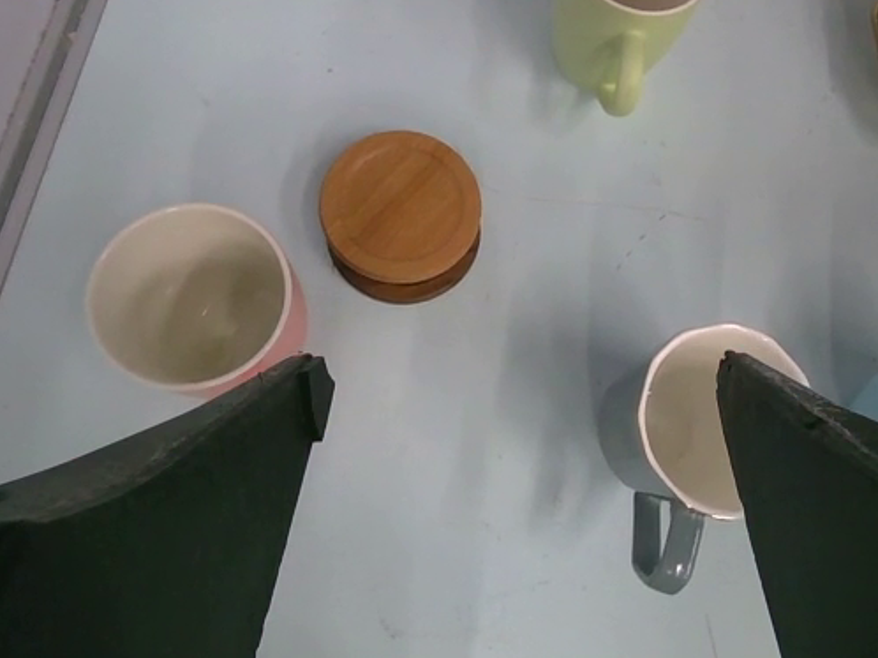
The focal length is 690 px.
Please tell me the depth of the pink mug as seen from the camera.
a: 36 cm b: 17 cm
a
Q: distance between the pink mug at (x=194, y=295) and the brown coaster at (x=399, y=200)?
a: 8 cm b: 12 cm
b
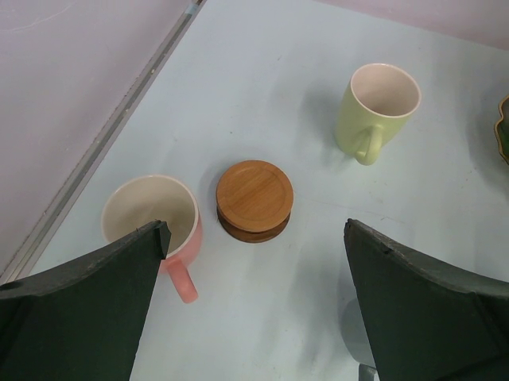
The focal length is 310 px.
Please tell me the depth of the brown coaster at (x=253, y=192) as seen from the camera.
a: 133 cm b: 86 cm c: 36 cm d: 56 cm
c
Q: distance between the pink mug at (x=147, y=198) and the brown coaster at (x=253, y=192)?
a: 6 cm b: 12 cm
b
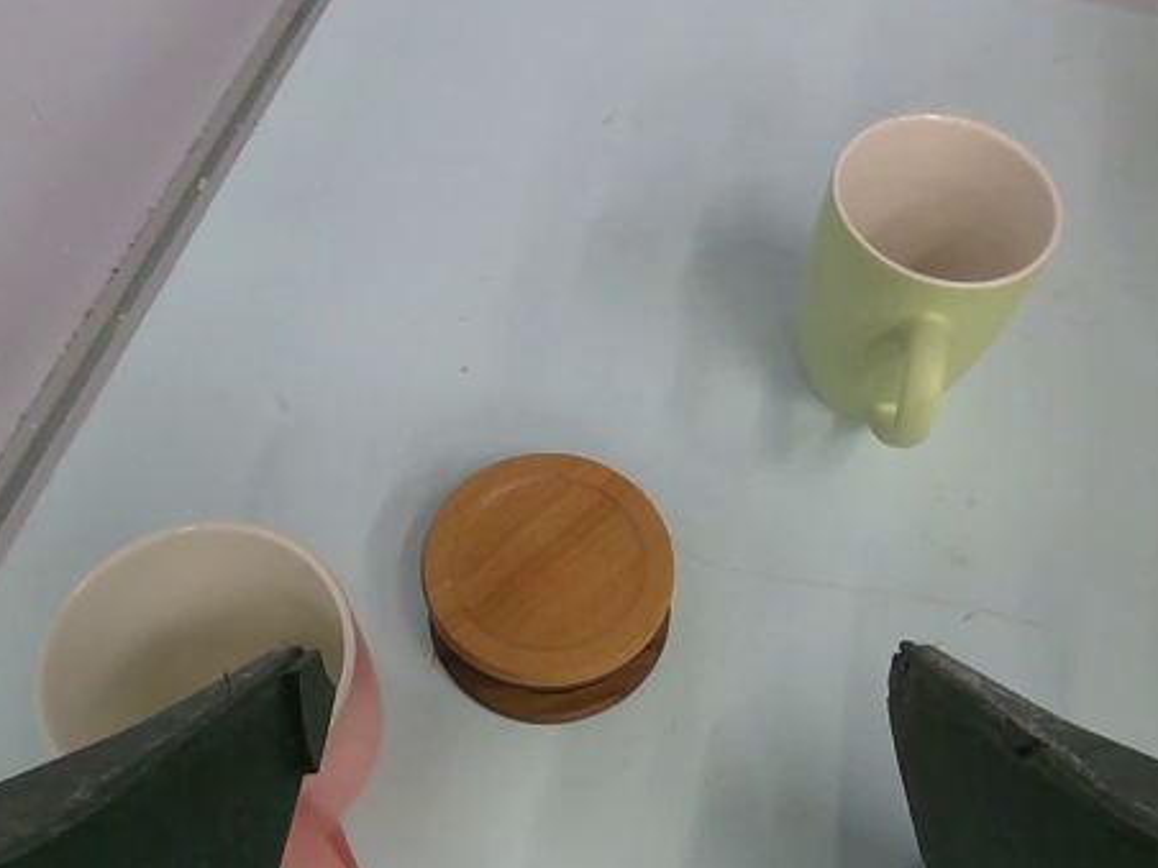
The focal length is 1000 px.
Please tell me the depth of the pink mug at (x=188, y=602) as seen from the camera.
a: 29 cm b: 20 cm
a
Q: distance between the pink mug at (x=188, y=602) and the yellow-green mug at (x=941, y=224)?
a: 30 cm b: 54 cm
a
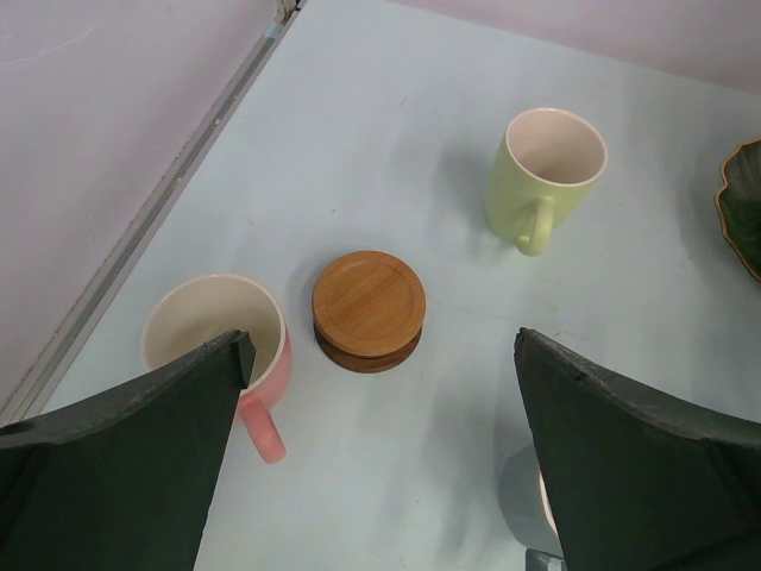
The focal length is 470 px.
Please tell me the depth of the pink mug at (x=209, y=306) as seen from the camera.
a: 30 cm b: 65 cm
a
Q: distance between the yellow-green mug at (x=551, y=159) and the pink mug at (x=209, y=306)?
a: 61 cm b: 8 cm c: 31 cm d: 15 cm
c
